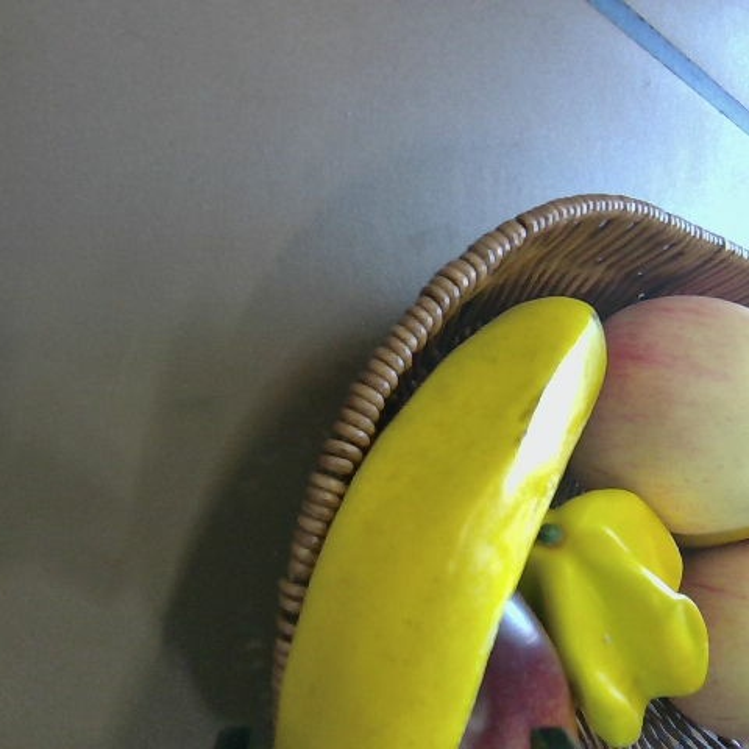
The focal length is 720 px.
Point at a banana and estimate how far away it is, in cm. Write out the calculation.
Pixel: (429, 539)
Edges: (346, 492), (523, 562)
Apparent span = √((523 − 346)² + (562 − 492)²) = 190 px
Actual span ≈ 3.9 cm
Distance from the camera = focal length × actual span ÷ apparent span = 720 × 3.9 ÷ 190 = 14.8 cm
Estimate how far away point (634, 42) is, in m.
0.283
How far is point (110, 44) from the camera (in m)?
0.163
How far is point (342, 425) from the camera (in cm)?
16.3
